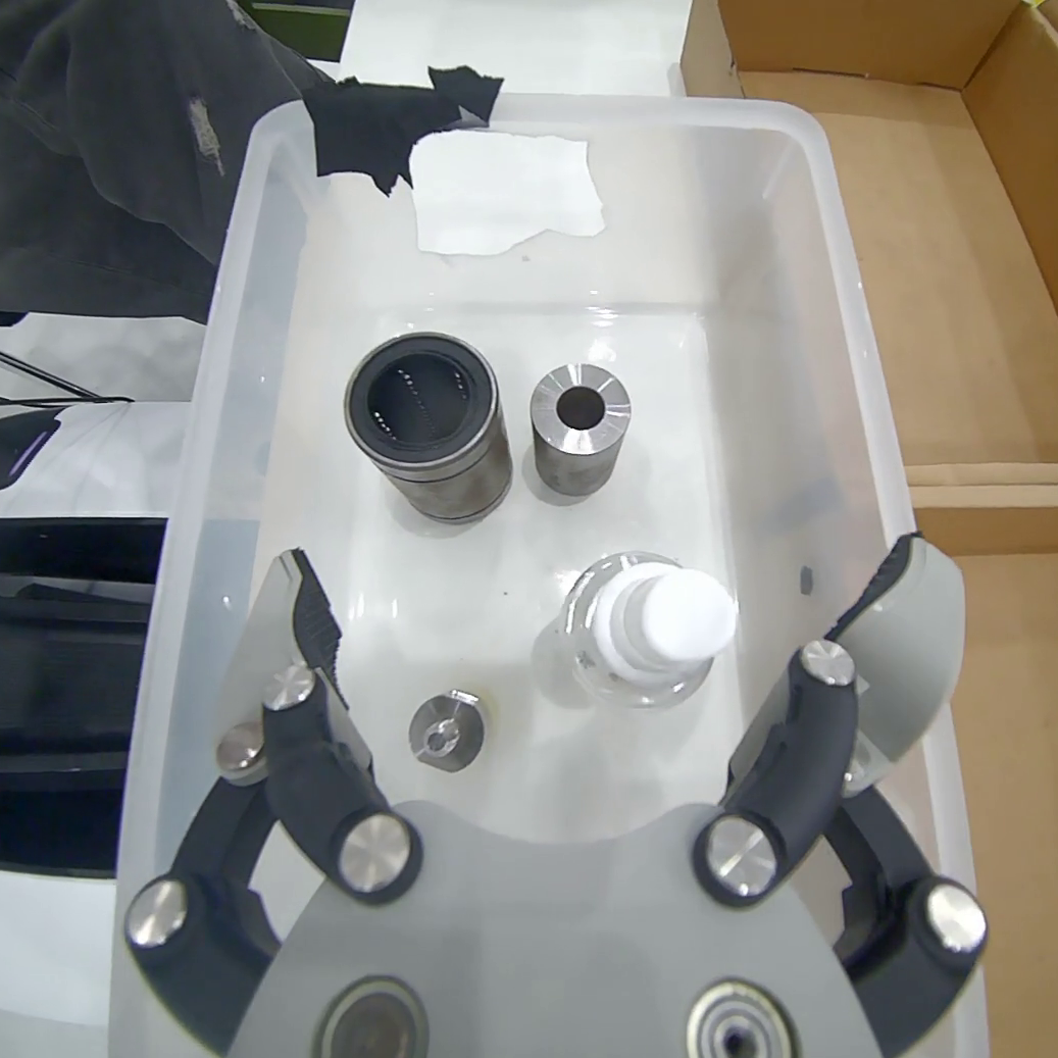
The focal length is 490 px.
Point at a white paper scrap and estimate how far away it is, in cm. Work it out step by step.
Location: (503, 193)
Edges: (413, 198), (593, 183)
Apparent size = √((593 - 413)² + (198 - 183)²) = 181 px
Real size ≈ 7.2 cm
Depth = focal length × real size / apparent size = 490 × 7.2 / 181 = 19.5 cm
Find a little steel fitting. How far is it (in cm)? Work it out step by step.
Location: (444, 728)
Edges: (435, 767), (461, 691)
Apparent size = √((461 - 435)² + (767 - 691)²) = 80 px
Real size ≈ 2.5 cm
Depth = focal length × real size / apparent size = 490 × 2.5 / 80 = 15.3 cm
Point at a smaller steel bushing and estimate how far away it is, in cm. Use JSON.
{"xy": [580, 429], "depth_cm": 19.7}
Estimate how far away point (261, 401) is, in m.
0.15
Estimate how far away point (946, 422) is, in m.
0.24
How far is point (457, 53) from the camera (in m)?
0.30
